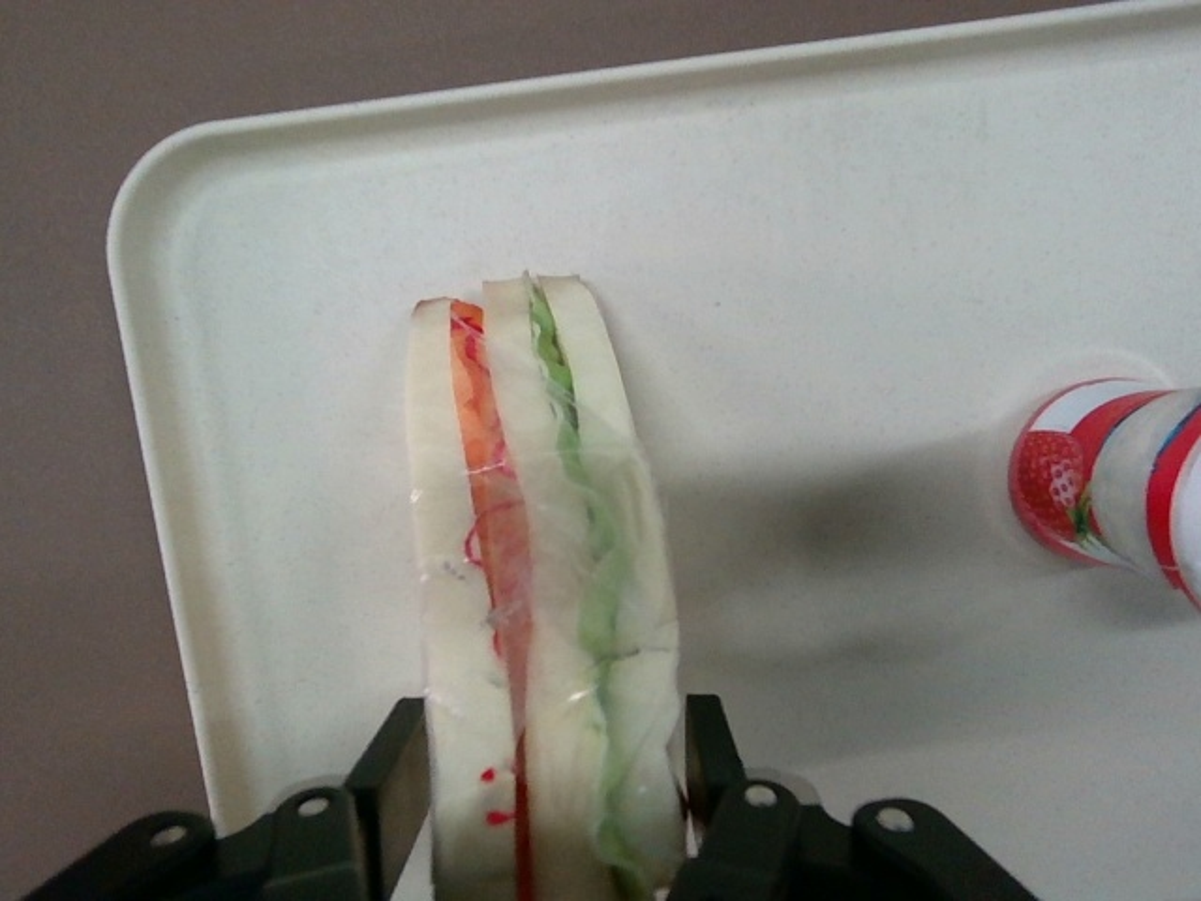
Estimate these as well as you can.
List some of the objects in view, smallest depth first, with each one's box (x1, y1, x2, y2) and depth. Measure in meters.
red white strawberry container: [1010, 379, 1201, 608]; 0.161 m
white tray: [109, 2, 1201, 901]; 0.193 m

